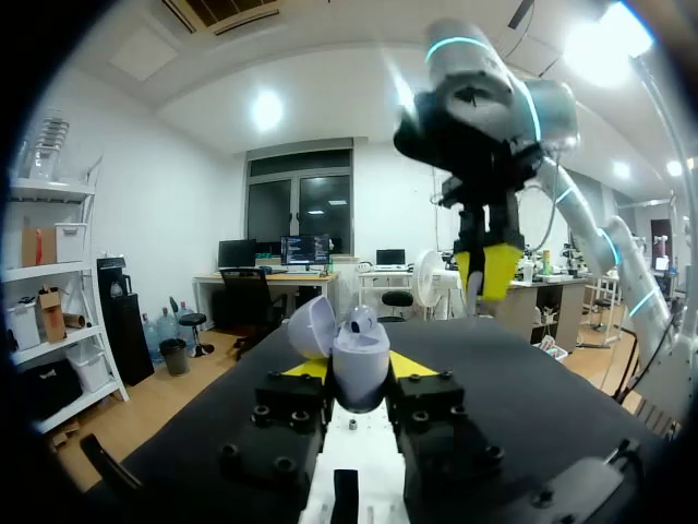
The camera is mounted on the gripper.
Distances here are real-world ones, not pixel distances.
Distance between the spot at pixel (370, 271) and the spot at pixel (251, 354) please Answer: 2017 millimeters
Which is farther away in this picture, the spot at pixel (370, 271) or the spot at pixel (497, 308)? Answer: The spot at pixel (370, 271)
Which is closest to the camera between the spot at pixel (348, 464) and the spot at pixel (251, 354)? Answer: The spot at pixel (348, 464)
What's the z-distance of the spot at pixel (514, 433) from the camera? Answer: 178 millimeters
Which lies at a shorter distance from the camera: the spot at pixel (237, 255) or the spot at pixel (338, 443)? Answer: The spot at pixel (338, 443)
